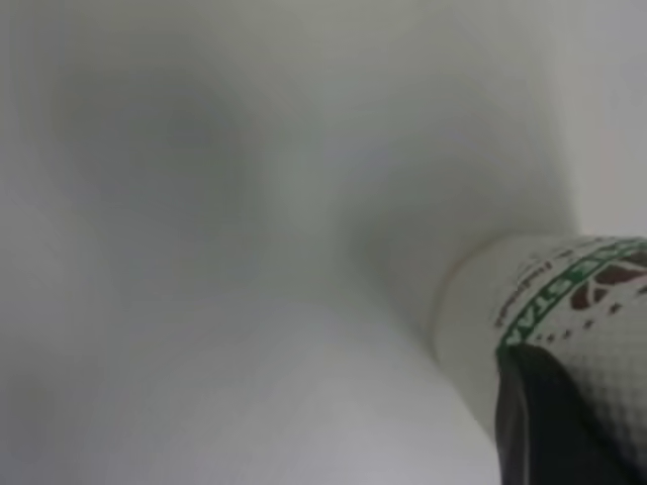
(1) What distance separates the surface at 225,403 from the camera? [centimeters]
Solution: Depth: 20.2 centimeters.
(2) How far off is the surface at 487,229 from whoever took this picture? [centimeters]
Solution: It's 21.3 centimeters away.
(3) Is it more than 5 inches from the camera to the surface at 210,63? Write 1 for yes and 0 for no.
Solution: 1
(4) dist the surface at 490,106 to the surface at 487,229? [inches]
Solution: Straight line: 1.6 inches.
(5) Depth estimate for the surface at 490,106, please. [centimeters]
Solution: That's 20.6 centimeters.
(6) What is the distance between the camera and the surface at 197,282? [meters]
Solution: The camera is 0.194 meters from the surface at 197,282.
